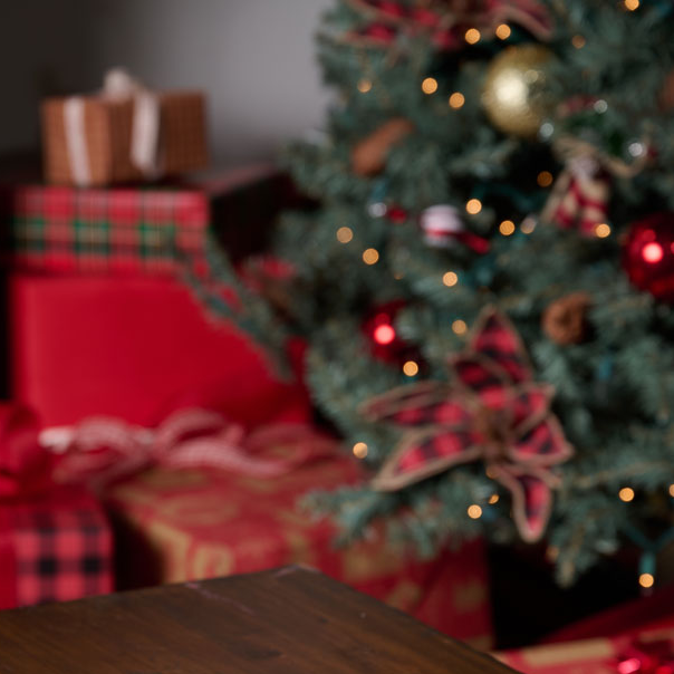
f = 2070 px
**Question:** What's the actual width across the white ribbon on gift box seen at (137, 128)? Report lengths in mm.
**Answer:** approximately 96 millimeters

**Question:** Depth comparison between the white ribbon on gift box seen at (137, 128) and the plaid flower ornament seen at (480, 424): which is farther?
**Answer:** the white ribbon on gift box

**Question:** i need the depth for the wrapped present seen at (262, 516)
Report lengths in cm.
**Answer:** approximately 165.0 centimeters

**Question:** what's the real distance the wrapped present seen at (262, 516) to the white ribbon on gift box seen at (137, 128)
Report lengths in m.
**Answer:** approximately 0.435 meters

